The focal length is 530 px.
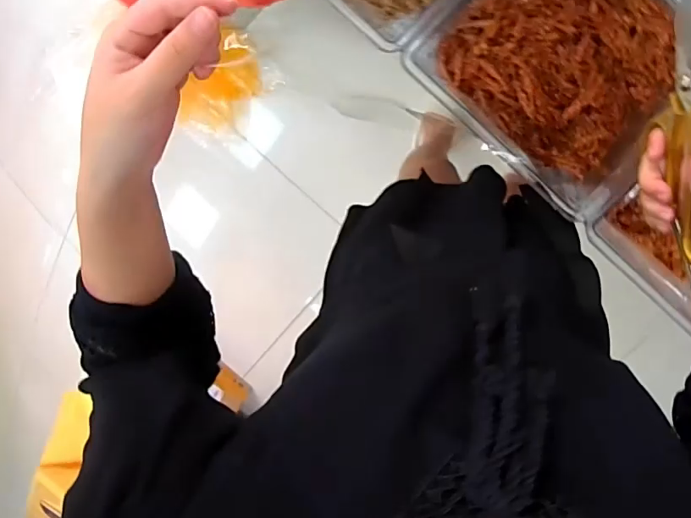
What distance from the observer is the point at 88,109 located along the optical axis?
23.6 centimetres

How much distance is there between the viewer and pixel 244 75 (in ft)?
4.28

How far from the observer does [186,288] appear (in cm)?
37.2

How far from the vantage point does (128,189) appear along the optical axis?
27.1 centimetres

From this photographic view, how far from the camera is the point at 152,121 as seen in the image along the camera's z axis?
0.24 metres

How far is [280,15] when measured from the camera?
1.15m

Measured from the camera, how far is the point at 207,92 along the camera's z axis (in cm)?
123.3

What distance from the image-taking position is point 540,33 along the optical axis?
1.723 feet
